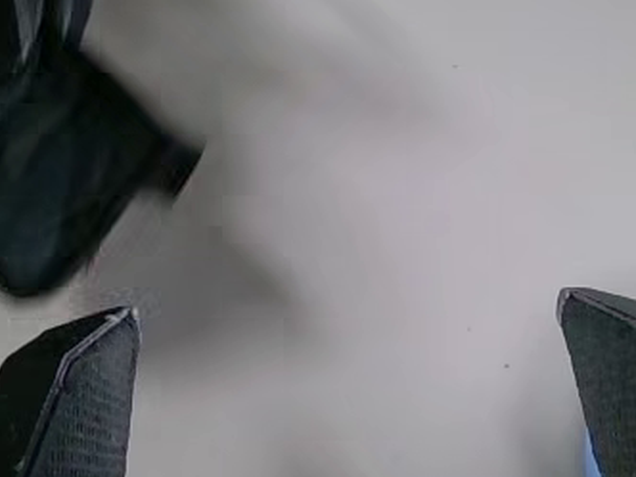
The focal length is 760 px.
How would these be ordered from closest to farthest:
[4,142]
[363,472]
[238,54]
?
[4,142] < [363,472] < [238,54]

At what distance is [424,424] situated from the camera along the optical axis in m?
0.201

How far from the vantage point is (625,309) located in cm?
9.2

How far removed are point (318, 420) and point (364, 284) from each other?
5.4 cm

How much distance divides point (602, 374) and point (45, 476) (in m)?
0.066

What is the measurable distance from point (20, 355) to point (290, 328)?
141mm

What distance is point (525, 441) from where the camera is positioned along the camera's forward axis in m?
0.202

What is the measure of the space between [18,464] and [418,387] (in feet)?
0.516

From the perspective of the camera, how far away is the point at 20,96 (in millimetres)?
142

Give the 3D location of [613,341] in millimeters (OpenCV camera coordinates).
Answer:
(35, 12, 91)

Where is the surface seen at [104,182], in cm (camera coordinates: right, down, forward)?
(-4.0, -1.0, 13.9)

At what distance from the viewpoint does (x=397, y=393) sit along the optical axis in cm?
20.7

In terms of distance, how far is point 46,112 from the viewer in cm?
14.1

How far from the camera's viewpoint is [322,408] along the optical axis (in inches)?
7.80

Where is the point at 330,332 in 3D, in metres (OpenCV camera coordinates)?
(0.004, 0.027, 0.219)

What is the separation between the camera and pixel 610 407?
0.299 ft

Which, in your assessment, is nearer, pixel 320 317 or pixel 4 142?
pixel 4 142

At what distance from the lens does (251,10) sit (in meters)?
0.350

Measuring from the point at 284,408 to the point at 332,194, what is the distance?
9.3 centimetres

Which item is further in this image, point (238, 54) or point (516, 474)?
point (238, 54)

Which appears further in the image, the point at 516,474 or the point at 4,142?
the point at 516,474

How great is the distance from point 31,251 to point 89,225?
11 millimetres

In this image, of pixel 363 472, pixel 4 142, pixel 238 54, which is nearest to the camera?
pixel 4 142
